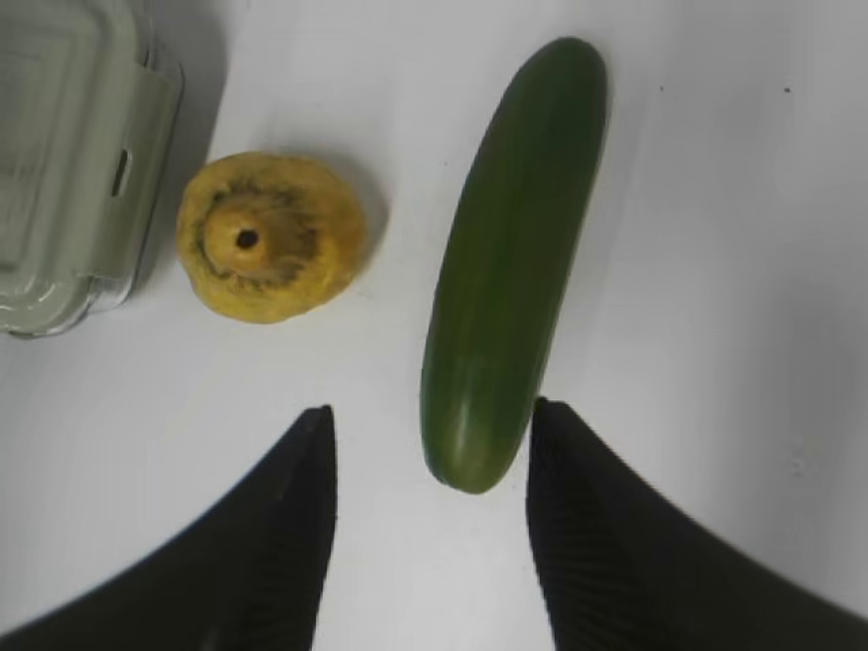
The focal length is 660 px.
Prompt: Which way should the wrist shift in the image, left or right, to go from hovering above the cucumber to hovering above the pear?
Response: Left.

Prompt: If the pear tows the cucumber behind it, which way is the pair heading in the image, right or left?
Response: Left.

